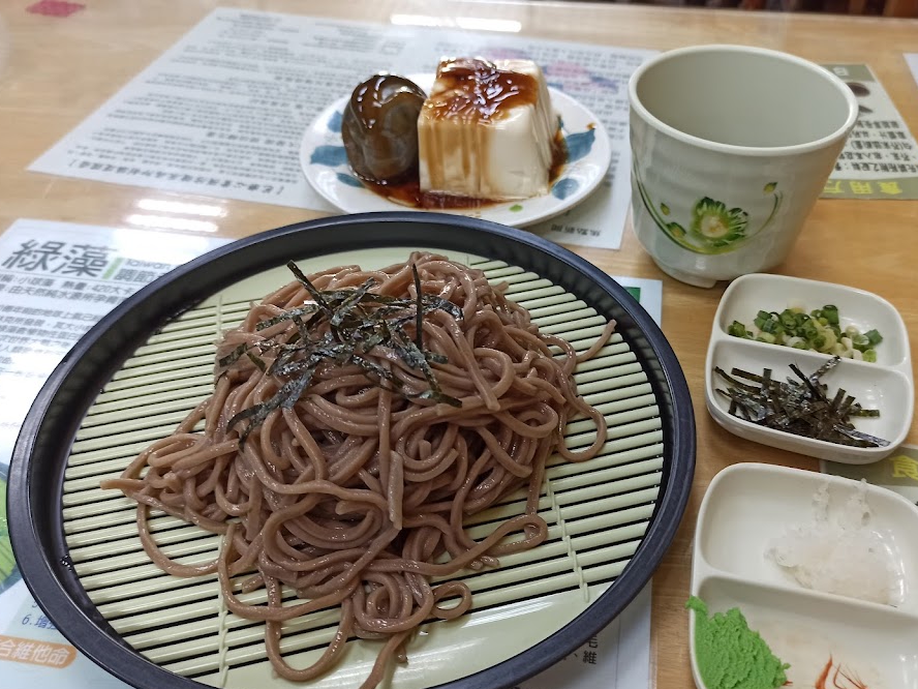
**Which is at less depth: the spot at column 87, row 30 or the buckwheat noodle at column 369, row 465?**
buckwheat noodle at column 369, row 465

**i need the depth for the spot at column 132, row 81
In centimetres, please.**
51.5

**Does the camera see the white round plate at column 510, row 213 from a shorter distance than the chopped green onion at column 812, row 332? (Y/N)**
N

